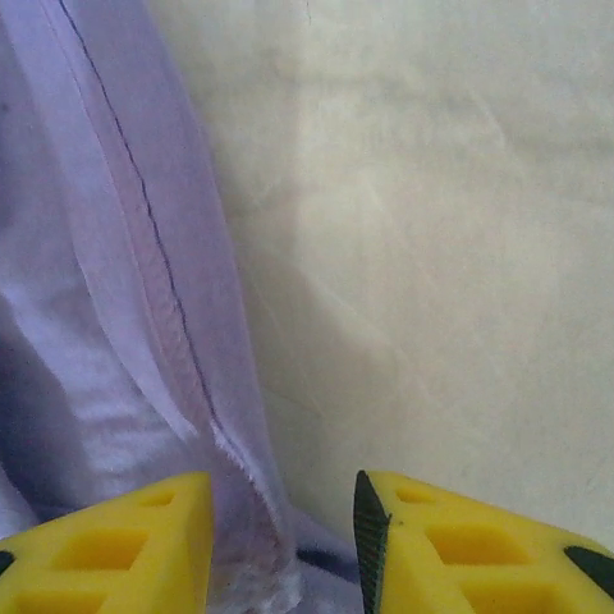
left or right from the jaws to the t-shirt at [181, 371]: Left.
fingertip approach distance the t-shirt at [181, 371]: 2.0 centimeters.
